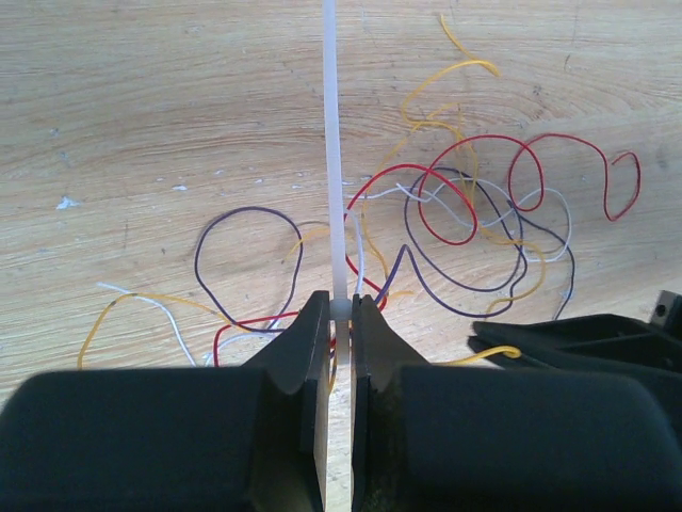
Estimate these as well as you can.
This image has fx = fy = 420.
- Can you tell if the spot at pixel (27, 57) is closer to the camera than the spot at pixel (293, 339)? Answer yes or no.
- No.
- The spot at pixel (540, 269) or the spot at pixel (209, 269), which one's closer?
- That's the spot at pixel (209, 269).
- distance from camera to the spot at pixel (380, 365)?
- I'd say 8.2 centimetres.
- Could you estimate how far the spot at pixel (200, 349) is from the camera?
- About 28.4 centimetres.
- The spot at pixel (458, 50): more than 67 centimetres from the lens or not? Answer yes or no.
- No.
